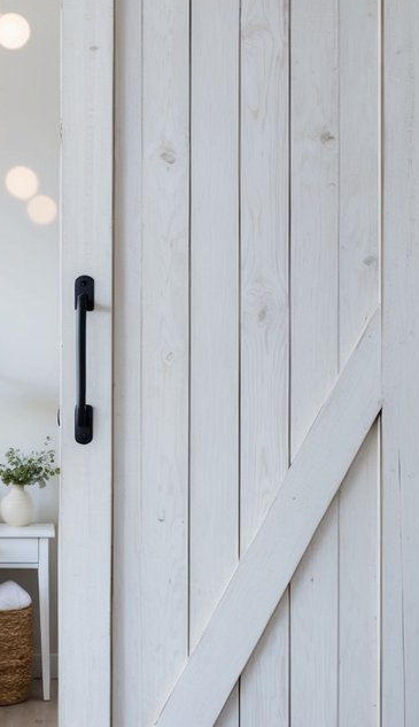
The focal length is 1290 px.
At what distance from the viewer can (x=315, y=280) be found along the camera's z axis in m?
2.55

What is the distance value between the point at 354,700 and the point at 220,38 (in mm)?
1317

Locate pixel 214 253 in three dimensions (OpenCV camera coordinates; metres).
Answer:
(0.01, -0.22, 2.54)

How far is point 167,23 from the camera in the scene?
250 cm

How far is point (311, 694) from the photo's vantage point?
260 cm

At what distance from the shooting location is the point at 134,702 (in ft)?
8.47

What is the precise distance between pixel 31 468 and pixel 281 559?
6.30 ft

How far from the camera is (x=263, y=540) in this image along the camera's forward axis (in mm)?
2564

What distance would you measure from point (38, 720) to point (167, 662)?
1.65 m

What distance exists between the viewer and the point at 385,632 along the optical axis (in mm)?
2587

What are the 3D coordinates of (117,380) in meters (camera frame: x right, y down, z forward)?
(-0.18, 0.03, 2.54)

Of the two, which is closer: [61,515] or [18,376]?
[61,515]

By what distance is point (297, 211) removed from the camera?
254 cm

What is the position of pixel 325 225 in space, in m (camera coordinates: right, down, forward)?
(0.23, -0.27, 2.55)

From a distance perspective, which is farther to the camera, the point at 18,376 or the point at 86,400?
the point at 18,376

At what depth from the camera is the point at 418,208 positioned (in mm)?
2543

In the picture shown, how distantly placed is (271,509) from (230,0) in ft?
3.28

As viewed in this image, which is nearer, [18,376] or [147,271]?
[147,271]

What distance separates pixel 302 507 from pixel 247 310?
0.40 metres

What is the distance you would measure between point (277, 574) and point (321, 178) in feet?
2.55

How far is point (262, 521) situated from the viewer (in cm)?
257
